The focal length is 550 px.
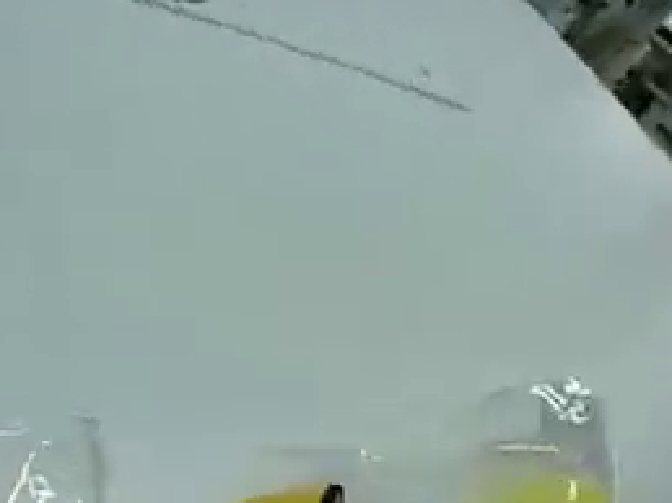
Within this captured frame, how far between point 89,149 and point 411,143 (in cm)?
20.2

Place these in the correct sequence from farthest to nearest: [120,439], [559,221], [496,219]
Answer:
[559,221]
[496,219]
[120,439]

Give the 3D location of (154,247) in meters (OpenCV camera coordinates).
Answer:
(-0.070, -0.001, 0.200)

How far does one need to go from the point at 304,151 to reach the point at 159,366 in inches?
5.81

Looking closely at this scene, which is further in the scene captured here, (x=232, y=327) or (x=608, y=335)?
(x=608, y=335)

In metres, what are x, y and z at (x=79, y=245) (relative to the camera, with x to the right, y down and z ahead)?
(-0.095, -0.001, 0.184)

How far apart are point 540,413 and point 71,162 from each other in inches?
8.94

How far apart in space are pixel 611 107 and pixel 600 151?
24.5 cm

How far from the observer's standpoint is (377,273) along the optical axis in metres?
0.25

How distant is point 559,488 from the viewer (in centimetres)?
14.5

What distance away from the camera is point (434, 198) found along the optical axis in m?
0.31

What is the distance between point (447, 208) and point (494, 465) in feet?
0.51

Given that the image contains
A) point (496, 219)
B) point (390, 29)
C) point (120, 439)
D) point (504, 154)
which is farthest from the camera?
point (390, 29)

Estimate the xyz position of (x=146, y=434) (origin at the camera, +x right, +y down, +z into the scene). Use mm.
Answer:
(-60, 52, 153)

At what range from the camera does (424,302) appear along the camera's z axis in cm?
24.7

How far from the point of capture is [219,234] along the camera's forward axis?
219 mm

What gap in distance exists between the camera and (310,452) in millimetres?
172

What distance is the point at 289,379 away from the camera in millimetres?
189

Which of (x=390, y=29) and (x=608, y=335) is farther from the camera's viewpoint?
(x=390, y=29)

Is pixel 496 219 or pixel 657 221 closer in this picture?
pixel 496 219

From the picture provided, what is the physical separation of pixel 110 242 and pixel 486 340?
0.17 meters

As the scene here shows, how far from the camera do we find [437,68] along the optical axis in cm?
45.3

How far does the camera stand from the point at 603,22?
10.871 feet
